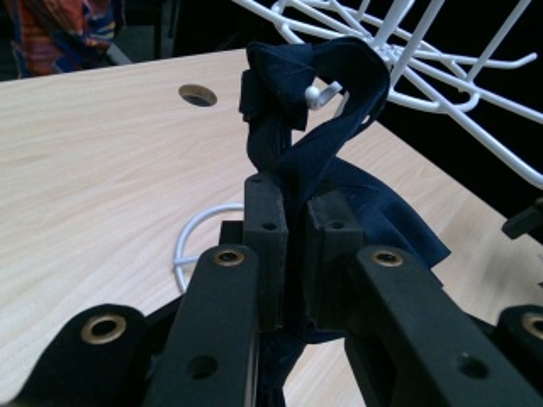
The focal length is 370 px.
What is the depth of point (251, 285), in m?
0.07
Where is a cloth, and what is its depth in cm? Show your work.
Position in the image: (65, 29)
Edges: (14, 39), (112, 39)
Size in the image = 112 - 14 = 98 px
Real size ≈ 22.5 cm
Distance = focal length · real size / size in the image = 370 · 22.5 / 98 = 84.9 cm
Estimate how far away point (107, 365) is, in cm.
5.3
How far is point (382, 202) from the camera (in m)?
0.12
